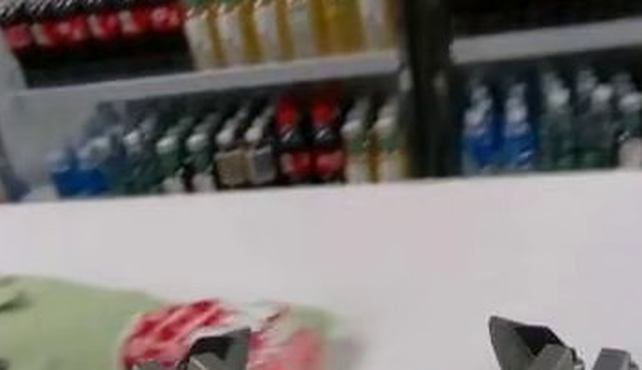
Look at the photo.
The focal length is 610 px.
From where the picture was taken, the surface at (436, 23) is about 42.5 in away.
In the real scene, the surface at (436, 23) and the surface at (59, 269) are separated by 31.4 in, point to point.
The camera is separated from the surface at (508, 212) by 17.6 in.
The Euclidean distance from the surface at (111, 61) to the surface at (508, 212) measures 44.3 in.
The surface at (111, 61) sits 53.5 in from the camera.
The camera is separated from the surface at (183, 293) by 17.0 in.
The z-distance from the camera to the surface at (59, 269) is 19.5 in.
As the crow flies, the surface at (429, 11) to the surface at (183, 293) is 30.9 in.
